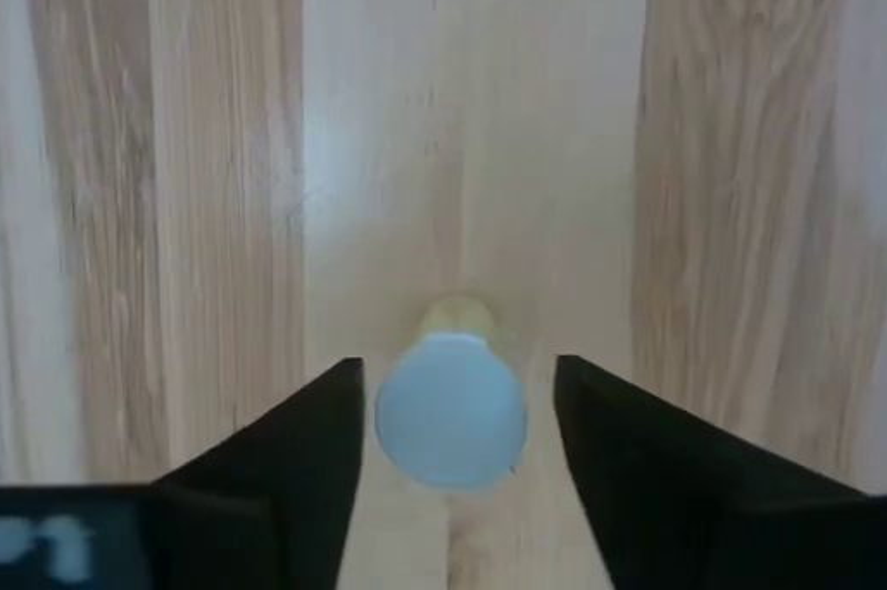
The scene depth at the white cap is 10 centimeters.
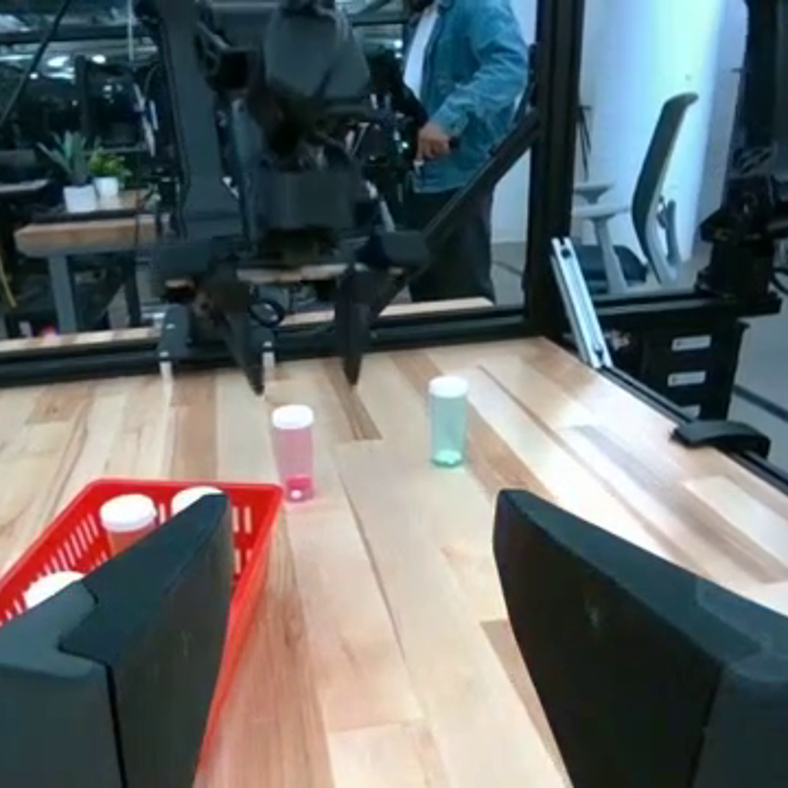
The scene depth at the pink-tinted bottle is 48 centimeters.
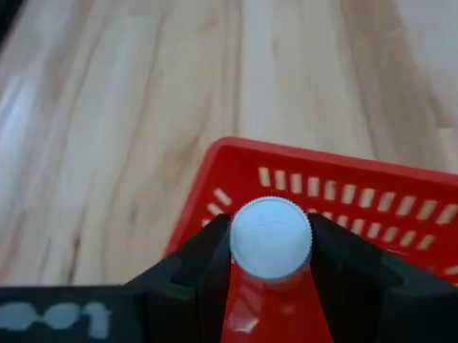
The scene depth at the white-capped pill bottle is 10 centimeters.
